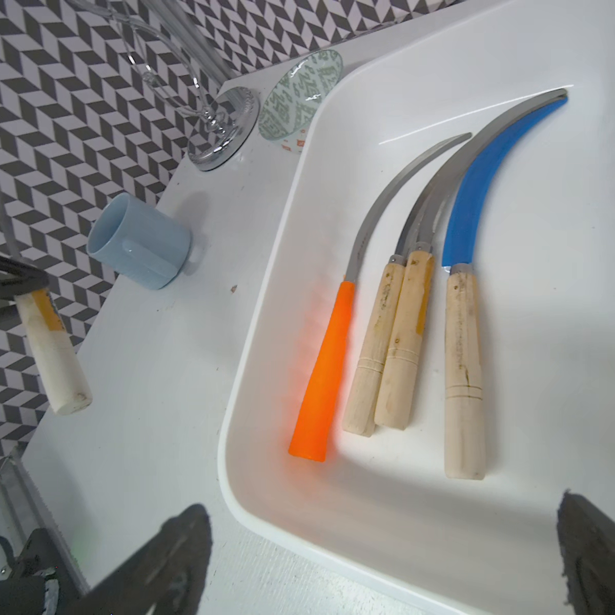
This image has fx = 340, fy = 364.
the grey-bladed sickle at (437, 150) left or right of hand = Right
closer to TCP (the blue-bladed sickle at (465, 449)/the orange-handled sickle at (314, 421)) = The blue-bladed sickle
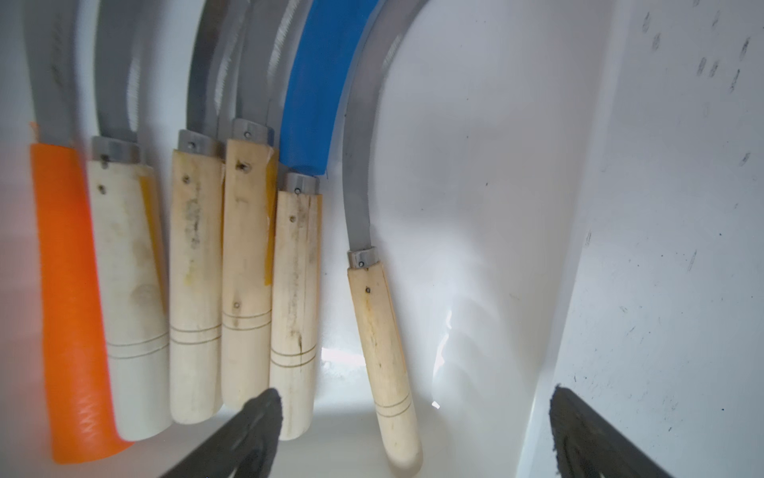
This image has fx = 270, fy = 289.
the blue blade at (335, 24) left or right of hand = Left
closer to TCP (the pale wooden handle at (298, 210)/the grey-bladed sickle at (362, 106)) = The pale wooden handle
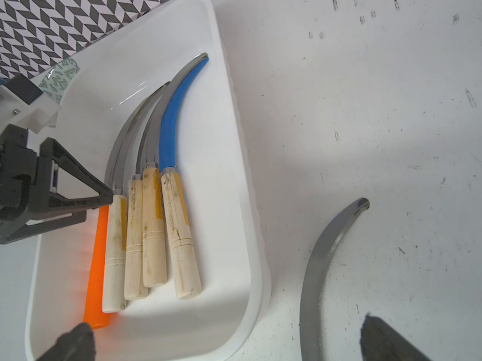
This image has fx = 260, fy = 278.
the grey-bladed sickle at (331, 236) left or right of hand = Right
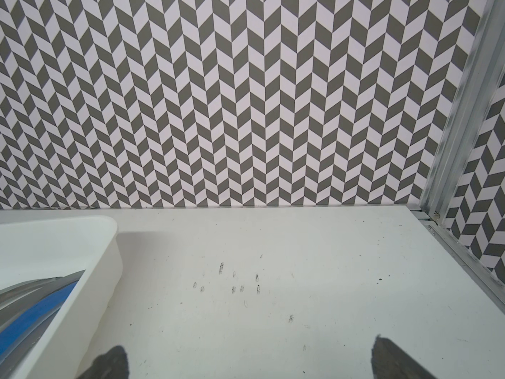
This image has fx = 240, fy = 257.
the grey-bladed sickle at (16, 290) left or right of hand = Left
